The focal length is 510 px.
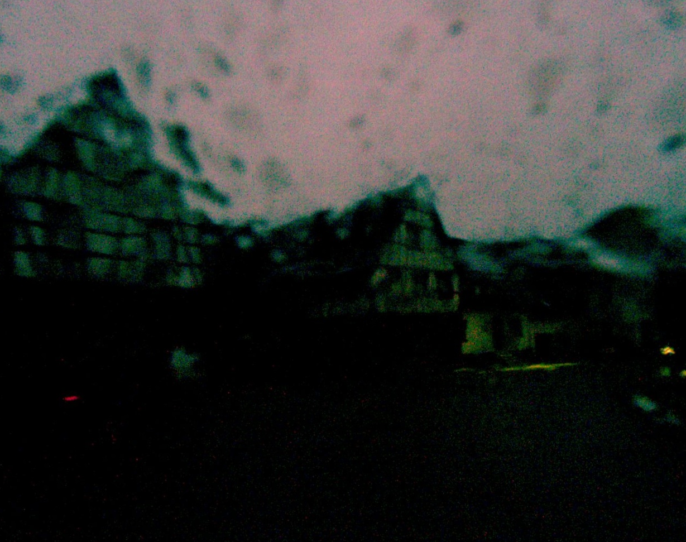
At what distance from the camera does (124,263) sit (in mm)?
17440

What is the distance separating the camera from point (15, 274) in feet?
49.2

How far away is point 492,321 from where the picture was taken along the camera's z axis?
34.1 metres

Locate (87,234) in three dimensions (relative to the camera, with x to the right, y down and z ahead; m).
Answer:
(-8.35, -1.15, 16.77)

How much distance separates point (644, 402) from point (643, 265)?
33.8 m

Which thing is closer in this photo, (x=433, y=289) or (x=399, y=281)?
(x=399, y=281)

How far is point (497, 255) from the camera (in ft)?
130

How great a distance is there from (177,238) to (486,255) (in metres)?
25.7

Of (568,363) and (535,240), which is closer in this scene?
(568,363)

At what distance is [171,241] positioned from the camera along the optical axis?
18898 millimetres

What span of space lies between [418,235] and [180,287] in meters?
11.6

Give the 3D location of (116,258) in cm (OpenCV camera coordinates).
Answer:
(-769, -38, 1731)

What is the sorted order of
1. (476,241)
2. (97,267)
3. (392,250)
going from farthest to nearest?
(476,241), (392,250), (97,267)

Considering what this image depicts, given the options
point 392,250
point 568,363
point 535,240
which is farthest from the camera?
point 535,240

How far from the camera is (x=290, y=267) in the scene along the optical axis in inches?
1077

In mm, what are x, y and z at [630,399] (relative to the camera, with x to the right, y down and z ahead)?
(8235, 3692, 14397)

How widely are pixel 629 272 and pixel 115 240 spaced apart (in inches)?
1601

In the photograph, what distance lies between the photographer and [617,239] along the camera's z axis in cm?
4475

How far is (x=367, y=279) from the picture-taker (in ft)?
73.8

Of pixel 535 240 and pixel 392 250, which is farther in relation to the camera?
pixel 535 240

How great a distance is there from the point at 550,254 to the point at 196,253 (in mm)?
38992

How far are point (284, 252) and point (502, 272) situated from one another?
52.4 feet

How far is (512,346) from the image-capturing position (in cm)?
3537
